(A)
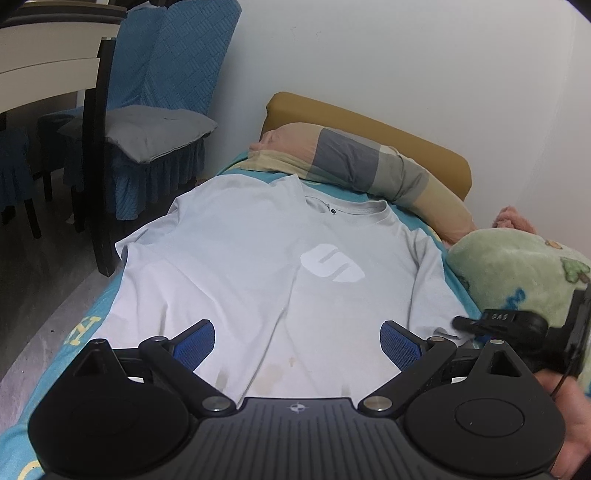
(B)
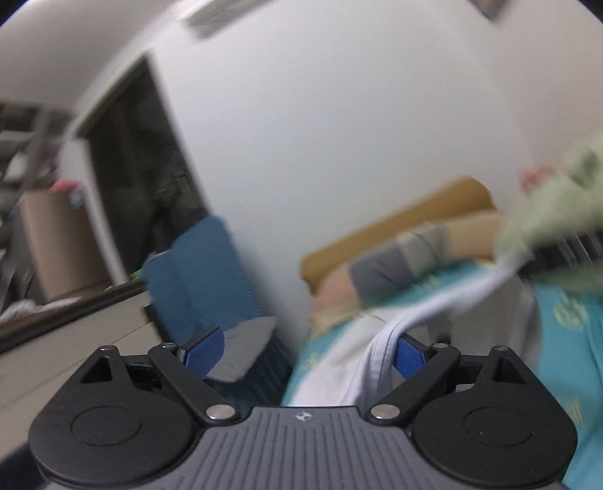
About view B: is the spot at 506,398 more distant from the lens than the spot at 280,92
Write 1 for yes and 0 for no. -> 0
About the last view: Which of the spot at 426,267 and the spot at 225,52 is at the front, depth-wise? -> the spot at 426,267
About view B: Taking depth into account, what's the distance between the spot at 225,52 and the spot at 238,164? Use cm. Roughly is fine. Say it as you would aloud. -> sixty-seven centimetres
